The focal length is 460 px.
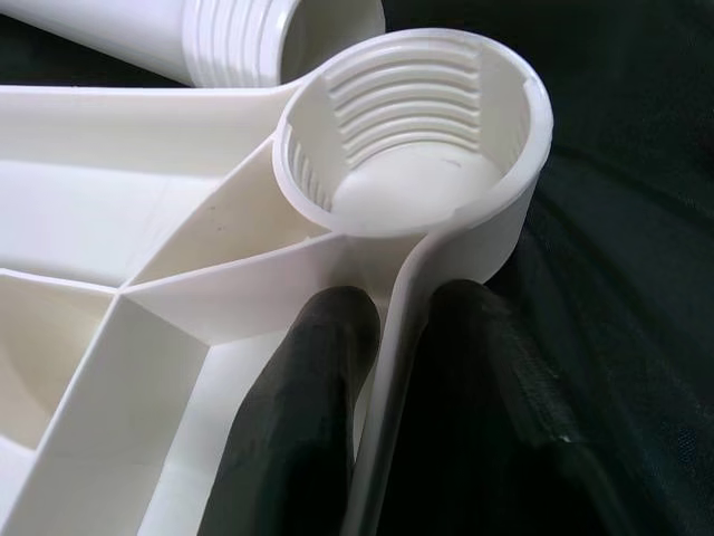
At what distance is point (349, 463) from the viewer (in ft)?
0.199

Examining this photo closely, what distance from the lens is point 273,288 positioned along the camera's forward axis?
9.7 centimetres

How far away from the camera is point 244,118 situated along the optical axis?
110 mm

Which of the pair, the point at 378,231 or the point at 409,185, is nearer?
the point at 378,231

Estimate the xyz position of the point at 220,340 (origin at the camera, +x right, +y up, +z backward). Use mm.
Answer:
(-38, -20, -123)

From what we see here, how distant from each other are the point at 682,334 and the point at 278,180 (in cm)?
8.9

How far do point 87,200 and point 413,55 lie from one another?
118 millimetres

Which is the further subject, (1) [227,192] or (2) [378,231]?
(1) [227,192]

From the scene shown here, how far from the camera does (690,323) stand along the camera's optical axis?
95 mm

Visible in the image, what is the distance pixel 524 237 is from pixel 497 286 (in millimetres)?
14

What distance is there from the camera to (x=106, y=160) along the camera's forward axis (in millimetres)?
151

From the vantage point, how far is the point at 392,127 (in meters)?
0.118

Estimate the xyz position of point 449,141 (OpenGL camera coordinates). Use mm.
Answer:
(23, 33, -119)

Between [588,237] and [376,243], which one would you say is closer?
[376,243]

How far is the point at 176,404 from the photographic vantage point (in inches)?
4.61

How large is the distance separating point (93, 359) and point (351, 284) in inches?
2.24

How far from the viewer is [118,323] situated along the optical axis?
101 mm

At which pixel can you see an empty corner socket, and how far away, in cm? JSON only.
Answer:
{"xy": [418, 144], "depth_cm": 12.2}
